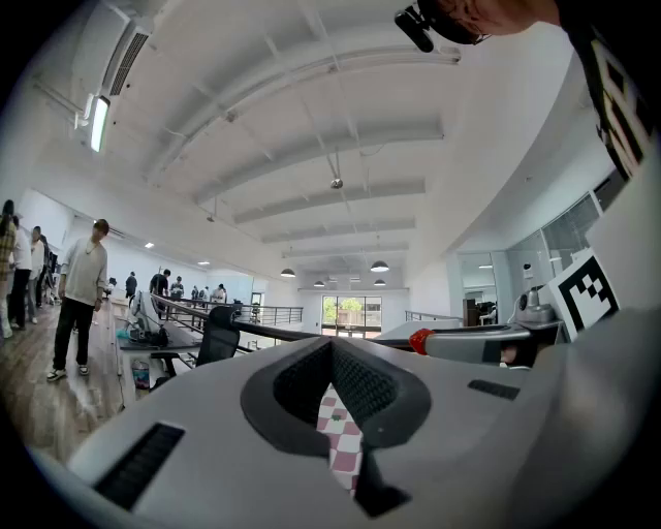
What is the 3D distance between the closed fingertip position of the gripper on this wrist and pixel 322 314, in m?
6.596

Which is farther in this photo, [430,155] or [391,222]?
[391,222]

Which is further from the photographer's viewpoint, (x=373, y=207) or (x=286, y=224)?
(x=286, y=224)

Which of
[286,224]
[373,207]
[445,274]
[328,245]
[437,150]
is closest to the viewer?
[437,150]

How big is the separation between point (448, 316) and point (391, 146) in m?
3.615

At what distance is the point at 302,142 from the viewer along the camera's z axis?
2260 mm

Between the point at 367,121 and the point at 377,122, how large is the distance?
157 mm

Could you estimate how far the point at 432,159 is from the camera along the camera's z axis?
233.3cm

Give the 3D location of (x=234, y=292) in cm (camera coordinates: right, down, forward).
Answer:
(-367.2, 116.9, 547.7)

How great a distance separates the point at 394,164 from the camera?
2634mm

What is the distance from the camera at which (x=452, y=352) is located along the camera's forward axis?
4.09 inches

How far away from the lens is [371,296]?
6.315 meters

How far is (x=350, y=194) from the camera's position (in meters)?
3.572

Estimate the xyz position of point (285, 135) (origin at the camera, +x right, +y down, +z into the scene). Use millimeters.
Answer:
(-729, -2107, 2119)

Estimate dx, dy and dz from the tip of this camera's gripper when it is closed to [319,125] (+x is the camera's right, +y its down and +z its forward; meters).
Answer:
(-0.162, -2.176, 1.842)

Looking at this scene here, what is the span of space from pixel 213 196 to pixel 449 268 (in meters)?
5.911

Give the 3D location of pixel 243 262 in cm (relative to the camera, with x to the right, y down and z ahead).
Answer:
(-308.2, 0.3, 516.7)

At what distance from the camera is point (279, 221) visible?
16.133ft

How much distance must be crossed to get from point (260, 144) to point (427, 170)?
3.227 meters

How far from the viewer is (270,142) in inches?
86.89

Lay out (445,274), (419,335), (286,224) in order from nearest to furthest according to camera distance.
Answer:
(419,335)
(445,274)
(286,224)

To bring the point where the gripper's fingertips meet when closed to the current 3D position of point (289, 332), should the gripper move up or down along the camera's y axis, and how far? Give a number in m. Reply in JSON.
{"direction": "down", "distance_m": 0.482}

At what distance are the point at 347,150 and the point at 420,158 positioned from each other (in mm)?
1426

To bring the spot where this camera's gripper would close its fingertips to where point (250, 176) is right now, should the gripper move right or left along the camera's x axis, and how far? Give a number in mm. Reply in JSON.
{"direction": "left", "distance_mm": 1649}

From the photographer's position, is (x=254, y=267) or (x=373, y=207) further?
(x=254, y=267)

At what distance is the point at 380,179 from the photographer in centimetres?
307.9

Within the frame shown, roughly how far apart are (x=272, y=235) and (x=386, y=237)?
168.75 inches
